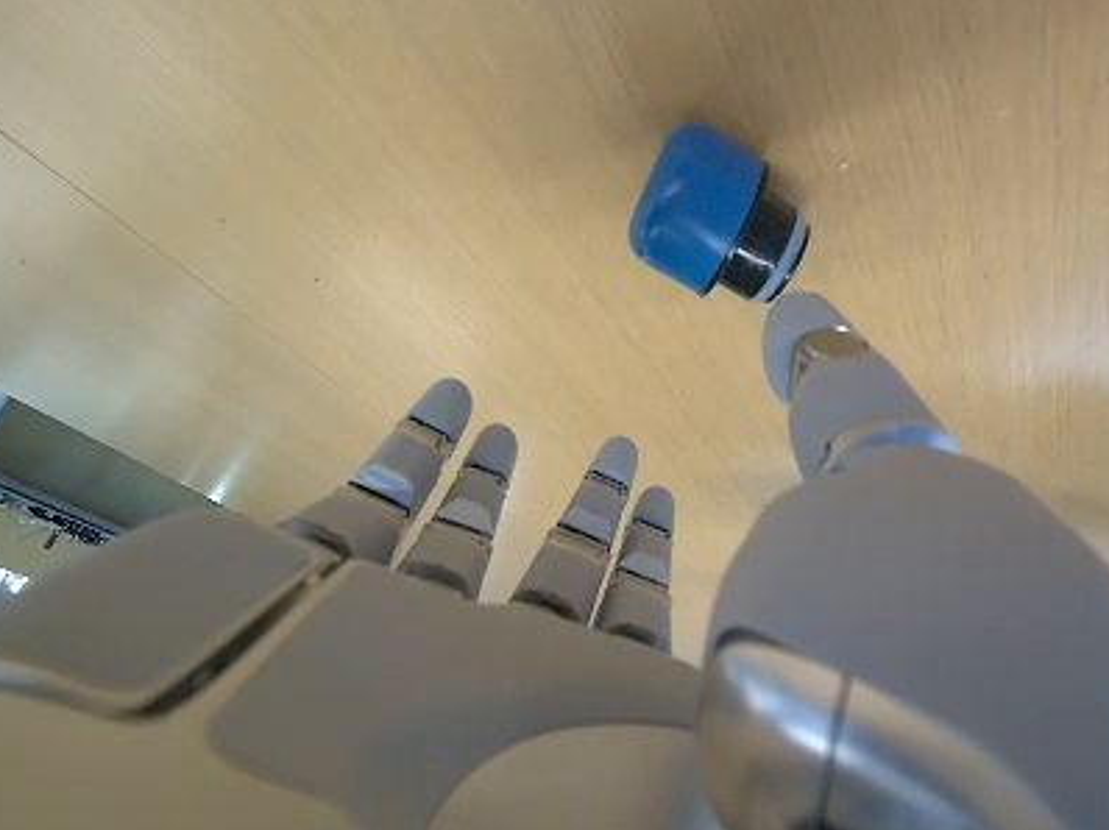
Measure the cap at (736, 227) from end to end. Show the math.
Physical size ≈ 5.3 cm
Endpoints: (648, 178), (799, 262)
Size in pixels = √((799 − 648)² + (262 − 178)²) = 173 px
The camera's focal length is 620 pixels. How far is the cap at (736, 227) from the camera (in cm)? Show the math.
Depth = focal length × physical size / size in pixels = 620 × 5.3 / 173 = 19.0 cm
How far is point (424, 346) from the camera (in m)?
0.40
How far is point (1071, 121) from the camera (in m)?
0.17
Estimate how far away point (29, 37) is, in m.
0.27
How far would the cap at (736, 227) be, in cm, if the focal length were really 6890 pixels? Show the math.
Depth = focal length × physical size / size in pixels = 6890 × 5.3 / 173 = 211.1 cm
